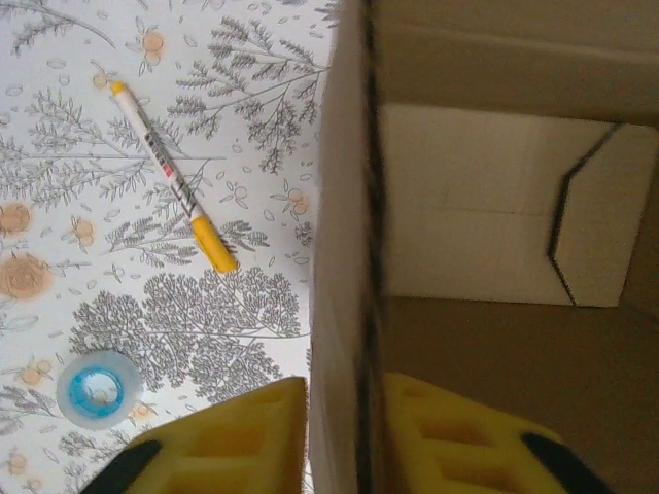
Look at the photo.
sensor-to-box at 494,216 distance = 0.270 m
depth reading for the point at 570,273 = 0.275 m
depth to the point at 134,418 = 0.279 m
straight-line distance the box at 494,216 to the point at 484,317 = 0.069 m
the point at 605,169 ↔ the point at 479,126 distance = 0.095 m
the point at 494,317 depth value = 0.252 m
